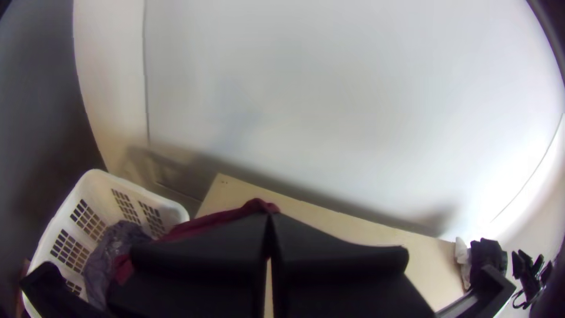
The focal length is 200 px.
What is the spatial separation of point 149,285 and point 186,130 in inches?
27.51

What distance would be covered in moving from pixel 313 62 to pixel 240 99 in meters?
0.225

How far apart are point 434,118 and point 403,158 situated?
0.550ft

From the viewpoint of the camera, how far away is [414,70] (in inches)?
14.48

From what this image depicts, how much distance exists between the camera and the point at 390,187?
618 mm

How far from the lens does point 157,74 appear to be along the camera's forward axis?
21.52 inches

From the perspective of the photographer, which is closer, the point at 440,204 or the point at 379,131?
the point at 379,131

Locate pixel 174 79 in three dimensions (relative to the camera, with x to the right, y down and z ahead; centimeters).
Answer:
(-29.0, -26.1, 54.6)

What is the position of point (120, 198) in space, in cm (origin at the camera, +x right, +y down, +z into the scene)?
(-46.4, 11.2, 51.2)

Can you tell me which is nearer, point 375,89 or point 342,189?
point 375,89

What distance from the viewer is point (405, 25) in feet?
1.003

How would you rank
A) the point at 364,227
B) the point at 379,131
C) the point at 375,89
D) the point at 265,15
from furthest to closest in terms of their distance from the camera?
the point at 364,227, the point at 379,131, the point at 375,89, the point at 265,15

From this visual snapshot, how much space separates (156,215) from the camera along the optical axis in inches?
19.78

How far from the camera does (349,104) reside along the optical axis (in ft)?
1.576

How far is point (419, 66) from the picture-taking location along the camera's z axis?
35.6 cm

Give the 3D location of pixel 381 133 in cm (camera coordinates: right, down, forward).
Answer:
(32.0, -8.4, 50.8)

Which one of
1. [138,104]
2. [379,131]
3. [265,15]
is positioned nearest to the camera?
[265,15]

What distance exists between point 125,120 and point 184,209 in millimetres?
581

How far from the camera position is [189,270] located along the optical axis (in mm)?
38

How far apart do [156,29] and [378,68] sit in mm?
626

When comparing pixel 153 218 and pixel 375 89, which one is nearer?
pixel 375 89

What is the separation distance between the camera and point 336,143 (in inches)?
22.24

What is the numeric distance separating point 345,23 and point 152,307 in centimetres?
51.0
